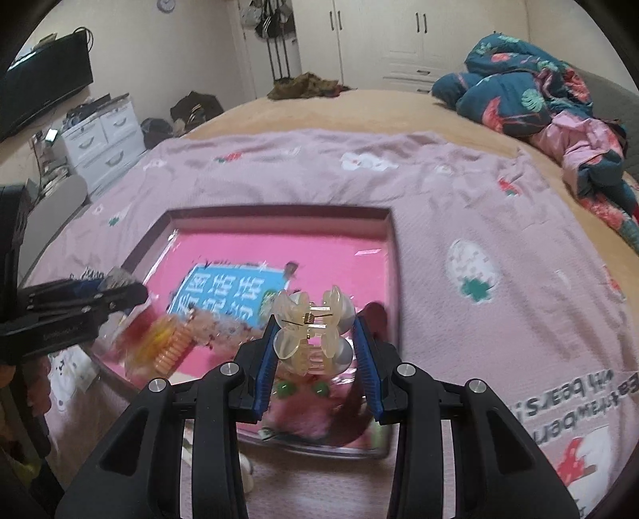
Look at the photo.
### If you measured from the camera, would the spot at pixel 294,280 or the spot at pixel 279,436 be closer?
The spot at pixel 279,436 is the nearer one.

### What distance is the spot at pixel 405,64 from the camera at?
161.6 centimetres or so.

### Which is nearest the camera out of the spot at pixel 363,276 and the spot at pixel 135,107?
The closer one is the spot at pixel 363,276.

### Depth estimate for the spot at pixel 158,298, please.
23.6 centimetres from the camera.

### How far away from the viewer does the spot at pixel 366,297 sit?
Roughly 21.5 centimetres from the viewpoint.

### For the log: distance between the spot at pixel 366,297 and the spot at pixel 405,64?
It comes to 247.0 centimetres.

